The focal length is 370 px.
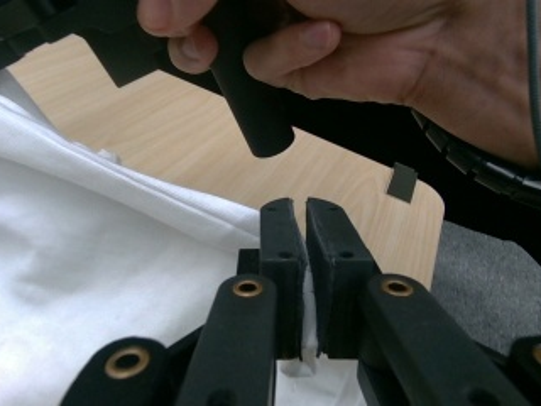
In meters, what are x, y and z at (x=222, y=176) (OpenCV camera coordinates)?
(-0.037, -0.020, 0.281)

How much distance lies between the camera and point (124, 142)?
28.9cm

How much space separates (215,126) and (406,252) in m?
0.192

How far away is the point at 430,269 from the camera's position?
252mm

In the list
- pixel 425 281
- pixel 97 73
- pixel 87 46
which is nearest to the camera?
pixel 425 281

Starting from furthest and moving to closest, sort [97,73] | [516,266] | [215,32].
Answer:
1. [516,266]
2. [97,73]
3. [215,32]

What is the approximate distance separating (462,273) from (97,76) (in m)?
1.189

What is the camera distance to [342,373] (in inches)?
7.32

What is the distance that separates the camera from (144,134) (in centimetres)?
30.1

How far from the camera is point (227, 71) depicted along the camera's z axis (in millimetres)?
169

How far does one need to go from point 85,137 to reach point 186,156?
0.262ft

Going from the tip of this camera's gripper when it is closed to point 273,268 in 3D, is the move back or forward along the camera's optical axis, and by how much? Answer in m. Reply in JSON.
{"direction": "back", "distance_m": 0.037}

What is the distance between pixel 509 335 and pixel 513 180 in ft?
3.727

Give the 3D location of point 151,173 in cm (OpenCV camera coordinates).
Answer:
(-8.7, -2.2, 26.9)

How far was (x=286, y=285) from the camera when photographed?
78 millimetres

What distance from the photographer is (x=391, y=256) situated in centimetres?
25.4

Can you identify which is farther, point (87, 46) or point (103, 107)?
point (87, 46)

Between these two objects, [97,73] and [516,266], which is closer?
[97,73]

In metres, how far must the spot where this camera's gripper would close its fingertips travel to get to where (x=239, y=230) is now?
0.025

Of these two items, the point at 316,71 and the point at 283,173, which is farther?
the point at 283,173

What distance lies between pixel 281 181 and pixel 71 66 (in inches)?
9.65

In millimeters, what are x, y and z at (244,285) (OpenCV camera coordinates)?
(-5, 16, 71)

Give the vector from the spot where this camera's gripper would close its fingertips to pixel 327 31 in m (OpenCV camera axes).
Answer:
(0.012, -0.072, 0.023)

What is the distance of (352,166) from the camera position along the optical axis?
32.3cm

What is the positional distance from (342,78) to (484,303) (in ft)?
3.876

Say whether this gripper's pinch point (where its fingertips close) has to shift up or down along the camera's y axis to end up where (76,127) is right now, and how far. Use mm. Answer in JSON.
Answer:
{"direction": "up", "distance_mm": 68}

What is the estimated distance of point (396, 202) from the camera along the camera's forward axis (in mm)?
298
